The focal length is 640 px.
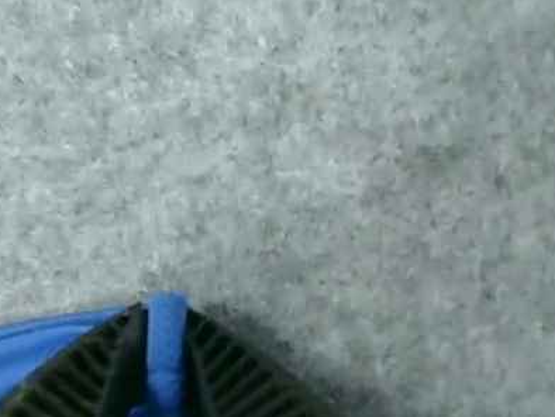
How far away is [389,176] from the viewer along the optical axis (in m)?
0.129

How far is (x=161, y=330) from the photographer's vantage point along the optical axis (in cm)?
11.8

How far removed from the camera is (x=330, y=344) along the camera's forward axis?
0.414ft

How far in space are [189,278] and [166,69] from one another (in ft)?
0.142

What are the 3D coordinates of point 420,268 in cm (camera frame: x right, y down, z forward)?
(2.7, 1.2, 12.7)

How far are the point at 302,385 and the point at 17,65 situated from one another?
88mm

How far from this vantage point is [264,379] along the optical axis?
10.7 cm

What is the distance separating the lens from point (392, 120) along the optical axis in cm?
13.0

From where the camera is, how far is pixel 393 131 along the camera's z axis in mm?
130

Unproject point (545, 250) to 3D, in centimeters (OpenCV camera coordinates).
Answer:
(5.0, 0.8, 12.7)

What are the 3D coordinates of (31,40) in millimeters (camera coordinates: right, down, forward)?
(-52, -36, 133)

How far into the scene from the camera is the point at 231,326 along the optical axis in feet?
0.417

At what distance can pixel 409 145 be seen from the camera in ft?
0.424

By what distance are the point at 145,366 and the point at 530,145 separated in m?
0.084

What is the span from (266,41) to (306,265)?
0.046 metres

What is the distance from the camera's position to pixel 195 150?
13.0cm

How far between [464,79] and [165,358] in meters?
0.079
